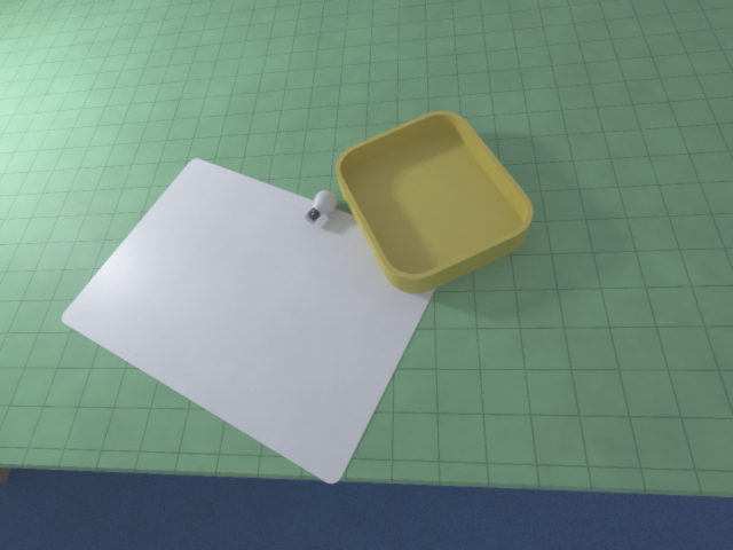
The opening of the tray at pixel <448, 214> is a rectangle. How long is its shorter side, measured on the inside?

0.13 m

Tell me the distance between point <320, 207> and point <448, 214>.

0.13 m

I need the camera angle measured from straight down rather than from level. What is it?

29 degrees

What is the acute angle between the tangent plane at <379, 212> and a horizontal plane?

0 degrees

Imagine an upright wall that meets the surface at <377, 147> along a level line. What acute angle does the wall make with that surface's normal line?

90 degrees

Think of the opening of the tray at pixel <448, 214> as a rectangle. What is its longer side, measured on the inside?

0.16 m

